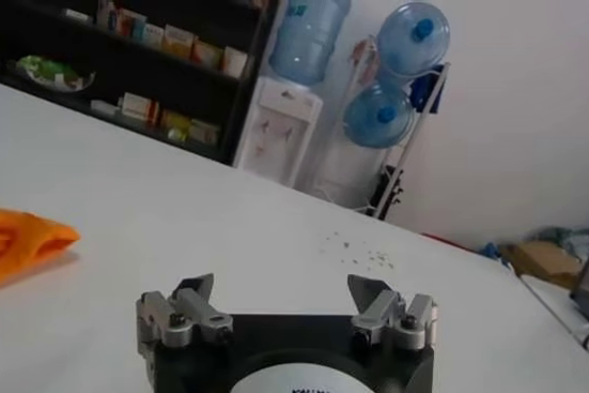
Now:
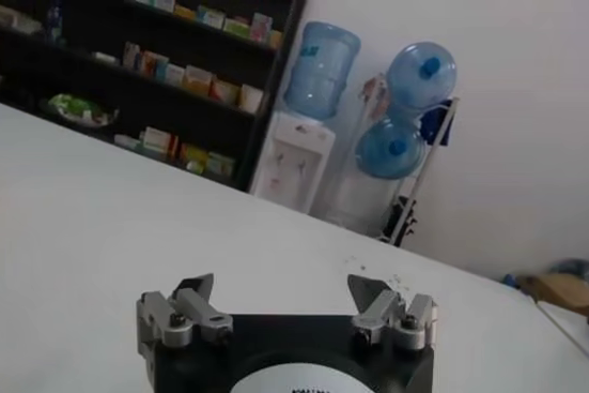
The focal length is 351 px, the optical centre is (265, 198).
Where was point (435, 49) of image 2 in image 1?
[429, 10]
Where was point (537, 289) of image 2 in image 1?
[517, 258]
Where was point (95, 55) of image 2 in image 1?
[65, 12]
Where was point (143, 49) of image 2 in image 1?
[118, 7]
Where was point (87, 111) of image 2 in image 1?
[59, 75]
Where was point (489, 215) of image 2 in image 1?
[474, 184]
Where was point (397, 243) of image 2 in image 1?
[383, 213]
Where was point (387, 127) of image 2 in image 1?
[376, 94]
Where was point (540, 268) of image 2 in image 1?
[521, 236]
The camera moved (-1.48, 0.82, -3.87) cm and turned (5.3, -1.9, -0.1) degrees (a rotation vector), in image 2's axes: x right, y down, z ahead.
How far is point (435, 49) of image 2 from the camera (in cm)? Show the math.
Match in image 1: (429, 10)
Lens distortion: small
Corrected for the turn = (429, 10) rotated by (-5.3, 1.9, 0.1) degrees = (436, 48)
Disparity in x = 436 − 435 = 1 px, too small to triangulate
Estimated depth ≈ 136.7 cm
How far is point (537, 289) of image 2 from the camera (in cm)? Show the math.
Match in image 1: (517, 258)
Lens distortion: small
Corrected for the turn = (517, 258) rotated by (-5.3, 1.9, 0.1) degrees = (540, 295)
Disparity in y = 295 − 289 = 6 px, too small to triangulate
Estimated depth ≈ 181.2 cm
